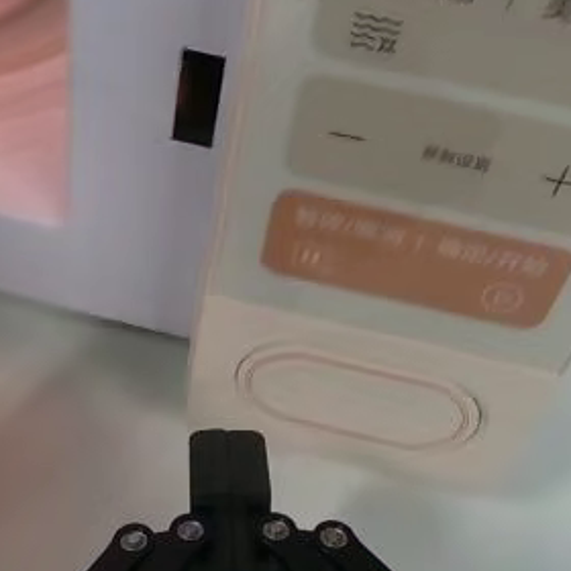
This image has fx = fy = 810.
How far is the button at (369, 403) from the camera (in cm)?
18.8
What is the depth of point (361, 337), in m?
0.17
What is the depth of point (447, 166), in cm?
14.4
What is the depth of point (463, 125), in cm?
13.9
